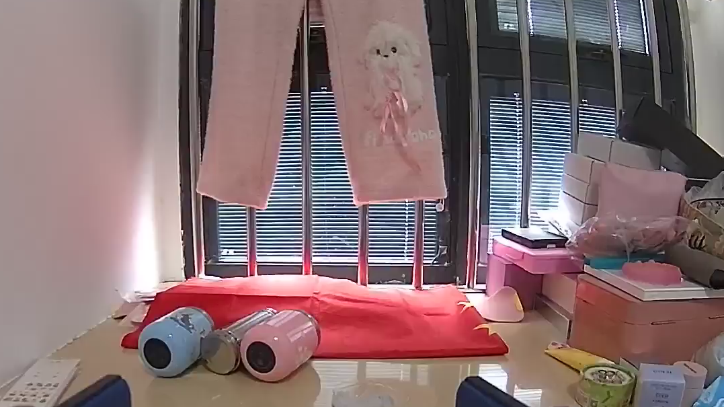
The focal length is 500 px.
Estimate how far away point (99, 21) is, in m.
0.87
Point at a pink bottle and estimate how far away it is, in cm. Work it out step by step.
Pixel: (284, 342)
Edges: (262, 322), (299, 367)
Size in pixels = √((299 − 262)² + (367 − 322)²) = 58 px
Actual size ≈ 7.9 cm
Depth = focal length × actual size / size in pixels = 500 × 7.9 / 58 = 68.1 cm
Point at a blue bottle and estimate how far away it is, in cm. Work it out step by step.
Pixel: (168, 345)
Edges: (164, 316), (190, 366)
Size in pixels = √((190 − 164)² + (366 − 316)²) = 56 px
Actual size ≈ 8.0 cm
Depth = focal length × actual size / size in pixels = 500 × 8.0 / 56 = 71.4 cm
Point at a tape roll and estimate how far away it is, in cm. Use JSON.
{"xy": [605, 387], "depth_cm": 52.2}
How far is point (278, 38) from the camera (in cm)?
101.4
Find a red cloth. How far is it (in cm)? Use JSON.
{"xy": [362, 323], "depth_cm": 88.6}
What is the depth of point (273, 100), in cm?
103.3
